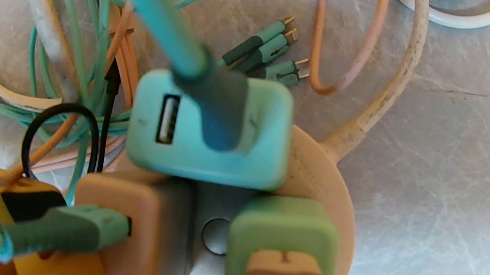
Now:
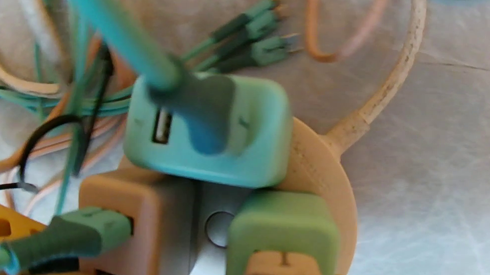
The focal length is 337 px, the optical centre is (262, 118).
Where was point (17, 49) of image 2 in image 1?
[11, 60]
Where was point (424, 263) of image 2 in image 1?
out of view
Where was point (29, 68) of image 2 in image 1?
[24, 82]
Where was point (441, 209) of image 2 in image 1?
[441, 229]
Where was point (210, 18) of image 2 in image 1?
[220, 39]
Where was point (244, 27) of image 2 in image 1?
[257, 50]
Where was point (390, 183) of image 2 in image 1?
[395, 205]
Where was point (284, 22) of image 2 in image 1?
[295, 46]
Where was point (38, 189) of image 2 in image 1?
hidden
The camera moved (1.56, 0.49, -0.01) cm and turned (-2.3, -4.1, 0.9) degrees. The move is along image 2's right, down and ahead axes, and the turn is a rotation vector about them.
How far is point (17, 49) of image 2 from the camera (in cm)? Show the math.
Match in image 1: (11, 60)
Lens distortion: too large to triangulate
Estimated depth ≈ 16.9 cm
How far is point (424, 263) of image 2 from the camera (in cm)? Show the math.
Match in image 1: out of view, so can't triangulate
Estimated depth ≈ 13.9 cm
